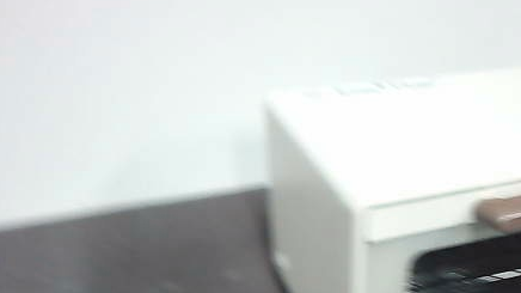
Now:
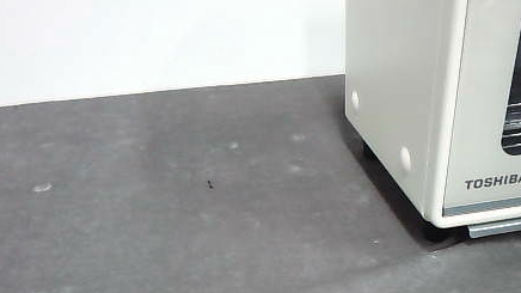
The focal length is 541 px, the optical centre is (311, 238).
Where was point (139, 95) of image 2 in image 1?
[76, 219]
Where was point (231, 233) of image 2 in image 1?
out of view
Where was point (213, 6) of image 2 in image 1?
[146, 139]
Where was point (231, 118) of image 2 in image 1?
[169, 251]
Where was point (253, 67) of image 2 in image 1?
[188, 187]
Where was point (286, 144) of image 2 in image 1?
[222, 284]
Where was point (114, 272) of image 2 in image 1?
out of view
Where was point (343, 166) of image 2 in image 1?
out of view
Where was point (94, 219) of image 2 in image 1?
out of view
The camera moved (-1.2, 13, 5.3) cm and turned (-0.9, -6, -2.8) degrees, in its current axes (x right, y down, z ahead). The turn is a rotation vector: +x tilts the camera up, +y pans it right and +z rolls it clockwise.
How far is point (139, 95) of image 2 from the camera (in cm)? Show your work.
In image 1: (76, 219)
Lens distortion: small
Without the rotation = (76, 219) rotated by (0.9, 6, 2.8) degrees = (142, 202)
Disparity in y = 202 - 95 = 107 px
Pixels from centre = 202 - 238 = -36 px
Depth = (focal length × move down - pixels from centre × move ahead) / disparity = (541 × 13 - (-36) × 5.3) / 107 = (7033 - (-190.8)) / 107 = 7223.8 / 107 = 67.5 cm
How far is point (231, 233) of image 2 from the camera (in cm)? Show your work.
In image 1: out of view, so can't triangulate
Depth by eye ≈ 39.8 cm
